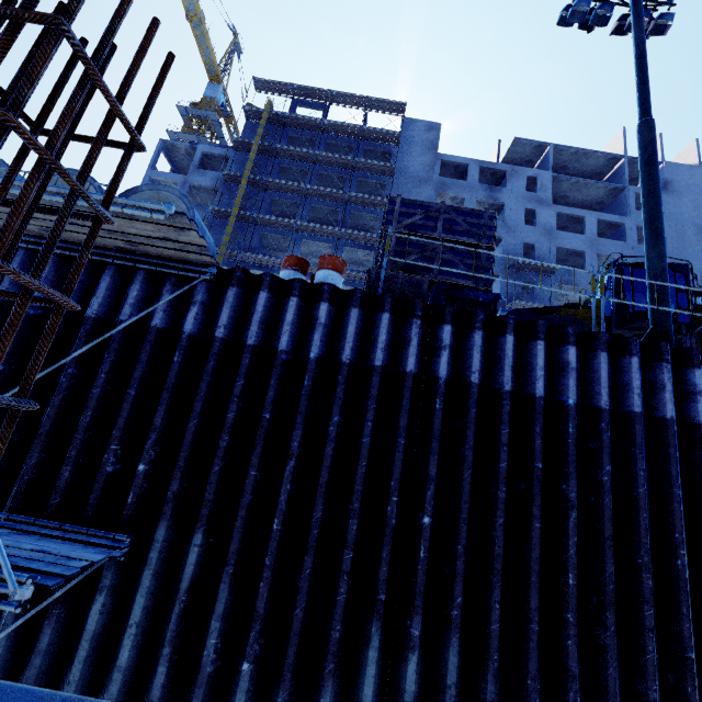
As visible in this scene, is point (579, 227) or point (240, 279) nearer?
point (240, 279)

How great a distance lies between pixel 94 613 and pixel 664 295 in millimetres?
10407

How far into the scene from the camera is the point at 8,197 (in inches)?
182

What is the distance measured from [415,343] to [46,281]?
19.5 ft

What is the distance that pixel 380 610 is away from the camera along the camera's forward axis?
14.8 ft

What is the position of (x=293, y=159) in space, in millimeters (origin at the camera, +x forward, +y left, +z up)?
(35219, 5778, 19205)

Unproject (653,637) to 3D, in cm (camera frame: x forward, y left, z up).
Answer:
(452, -389, -369)

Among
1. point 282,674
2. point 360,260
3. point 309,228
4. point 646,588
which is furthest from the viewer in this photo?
point 360,260

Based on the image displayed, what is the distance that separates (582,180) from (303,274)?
137 ft

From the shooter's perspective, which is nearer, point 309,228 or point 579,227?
point 309,228

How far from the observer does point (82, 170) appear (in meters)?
1.35

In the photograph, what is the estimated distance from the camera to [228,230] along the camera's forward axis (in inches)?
1193

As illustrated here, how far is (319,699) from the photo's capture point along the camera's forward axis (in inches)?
167

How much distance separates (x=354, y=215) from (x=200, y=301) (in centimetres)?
3264

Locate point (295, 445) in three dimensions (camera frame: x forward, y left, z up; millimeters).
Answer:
(5016, 792, -1356)

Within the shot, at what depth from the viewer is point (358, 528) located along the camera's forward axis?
4777 millimetres

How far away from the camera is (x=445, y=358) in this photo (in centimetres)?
545

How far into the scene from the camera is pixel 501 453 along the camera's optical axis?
509 centimetres

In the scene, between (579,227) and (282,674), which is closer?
(282,674)

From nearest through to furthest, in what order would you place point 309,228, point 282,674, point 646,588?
point 282,674, point 646,588, point 309,228

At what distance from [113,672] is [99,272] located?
219 inches

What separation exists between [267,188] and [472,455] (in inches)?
1383

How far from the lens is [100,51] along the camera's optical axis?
133 cm
